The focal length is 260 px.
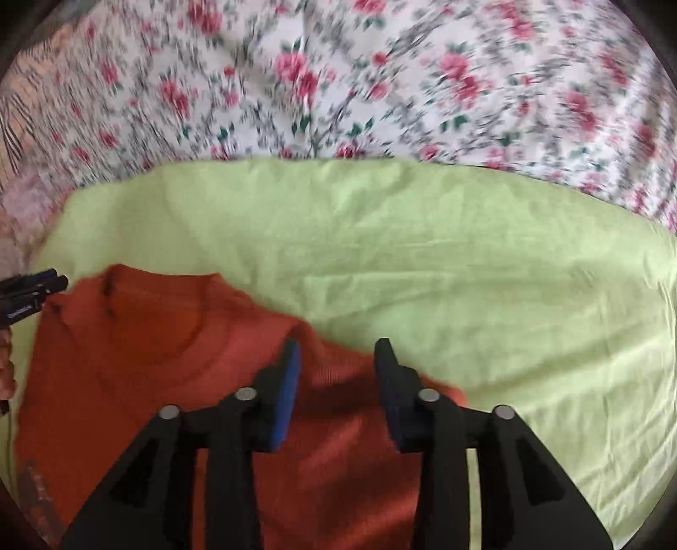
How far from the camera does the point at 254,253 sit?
194 mm

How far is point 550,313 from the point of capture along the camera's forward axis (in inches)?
5.44

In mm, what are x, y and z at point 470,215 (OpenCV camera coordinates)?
(105, -52, 181)

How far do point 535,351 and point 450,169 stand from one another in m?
0.161

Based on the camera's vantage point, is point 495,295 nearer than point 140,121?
Yes

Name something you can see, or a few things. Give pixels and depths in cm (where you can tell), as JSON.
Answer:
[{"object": "white bedsheet", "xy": [339, 85], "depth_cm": 17.5}, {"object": "sweater", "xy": [127, 360]}, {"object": "green cloth", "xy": [423, 254], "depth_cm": 17.7}]

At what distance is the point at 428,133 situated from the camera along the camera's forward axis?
0.193 m

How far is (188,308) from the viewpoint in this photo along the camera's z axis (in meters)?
0.150

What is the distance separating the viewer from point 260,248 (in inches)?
7.70

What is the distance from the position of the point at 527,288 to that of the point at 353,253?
13.2 centimetres

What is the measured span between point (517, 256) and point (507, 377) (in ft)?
0.305

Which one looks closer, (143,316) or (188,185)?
(143,316)

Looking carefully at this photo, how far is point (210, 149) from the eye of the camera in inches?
9.37

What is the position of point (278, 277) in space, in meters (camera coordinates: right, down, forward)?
(-0.041, -0.003, 0.183)

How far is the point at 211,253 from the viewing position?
0.647ft

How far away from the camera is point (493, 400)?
121mm

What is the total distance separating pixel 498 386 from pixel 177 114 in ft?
1.232

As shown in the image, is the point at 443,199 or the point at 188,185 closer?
the point at 443,199
